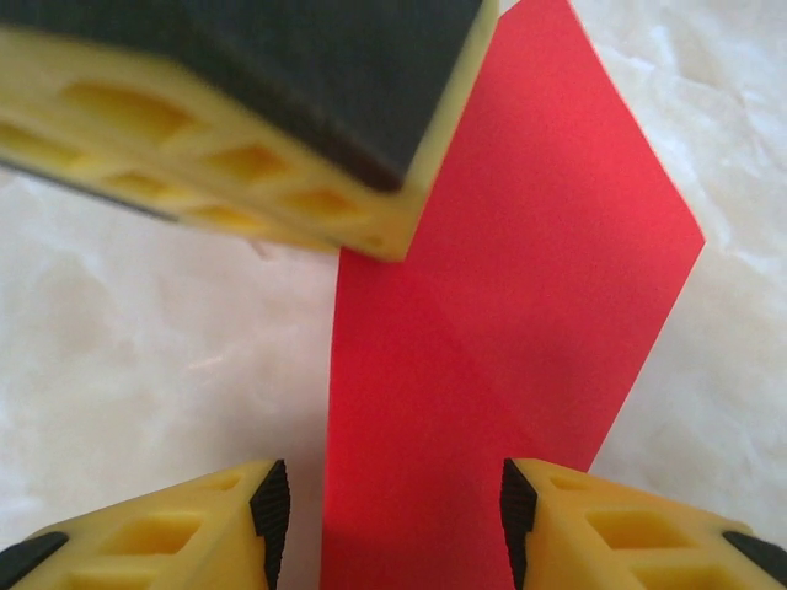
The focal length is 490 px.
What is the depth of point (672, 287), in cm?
16.0
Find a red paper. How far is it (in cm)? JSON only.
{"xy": [487, 349], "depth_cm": 13.3}
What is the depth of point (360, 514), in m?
0.113
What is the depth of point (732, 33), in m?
0.214
